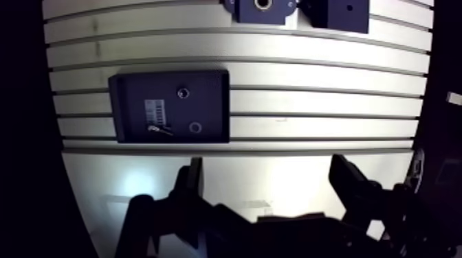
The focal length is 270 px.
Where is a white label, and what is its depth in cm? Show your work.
Pixel: (154, 110)
Opposite edges: (154, 99), (156, 125)
Apparent span = sqrt((156 - 154)^2 + (125 - 99)^2) = 26 px
Physical span ≈ 4.7 cm
Distance from the camera = focal length * physical span / apparent span = 270 * 4.7 / 26 = 48.8 cm
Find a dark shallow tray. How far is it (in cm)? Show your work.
Pixel: (130, 103)
Opposite edges: (111, 106), (229, 106)
Apparent span = 229 - 111 = 118 px
Physical span ≈ 20.8 cm
Distance from the camera = focal length * physical span / apparent span = 270 * 20.8 / 118 = 47.6 cm
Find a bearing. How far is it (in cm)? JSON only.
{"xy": [195, 127], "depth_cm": 48.1}
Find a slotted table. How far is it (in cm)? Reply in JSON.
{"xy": [310, 75], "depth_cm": 44.6}
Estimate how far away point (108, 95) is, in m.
0.463
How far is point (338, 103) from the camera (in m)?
0.466
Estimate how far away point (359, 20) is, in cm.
34.0
